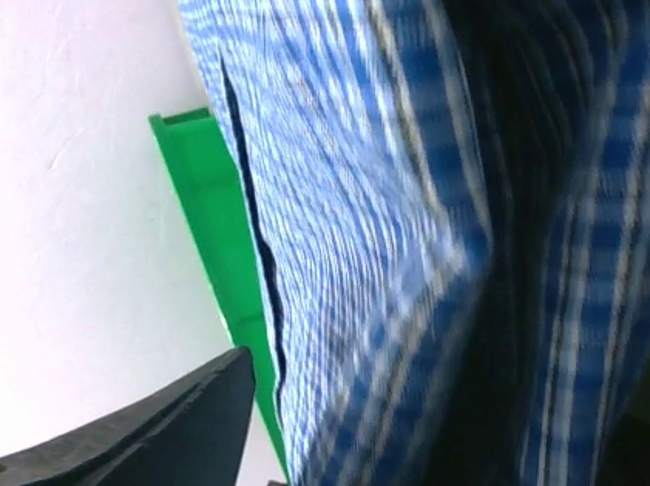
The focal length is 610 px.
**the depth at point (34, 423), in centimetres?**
74.5 centimetres

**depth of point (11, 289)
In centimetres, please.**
72.3 centimetres

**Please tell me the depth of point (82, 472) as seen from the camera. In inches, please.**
3.1 inches

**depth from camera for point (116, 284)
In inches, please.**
29.5 inches

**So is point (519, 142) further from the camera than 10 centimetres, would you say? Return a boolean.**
false

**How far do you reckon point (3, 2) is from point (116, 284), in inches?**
12.4 inches

